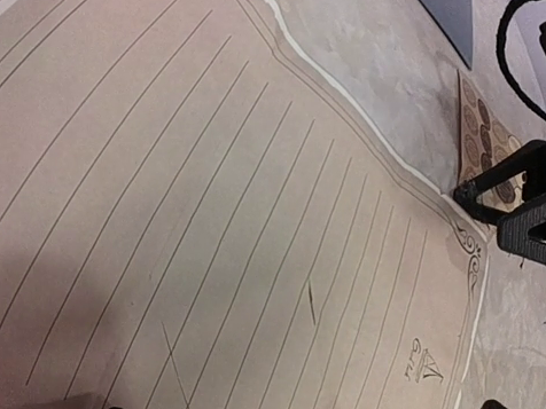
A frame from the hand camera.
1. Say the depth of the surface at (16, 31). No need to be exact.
Approximately 10 centimeters.
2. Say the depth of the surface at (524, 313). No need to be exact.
Approximately 29 centimeters.
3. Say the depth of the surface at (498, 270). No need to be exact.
Approximately 26 centimeters.
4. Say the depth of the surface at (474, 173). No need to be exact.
Approximately 26 centimeters.
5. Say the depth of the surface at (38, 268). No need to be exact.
Approximately 9 centimeters.
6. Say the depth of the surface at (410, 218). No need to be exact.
Approximately 20 centimeters.
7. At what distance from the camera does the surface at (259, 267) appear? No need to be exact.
Approximately 13 centimeters.
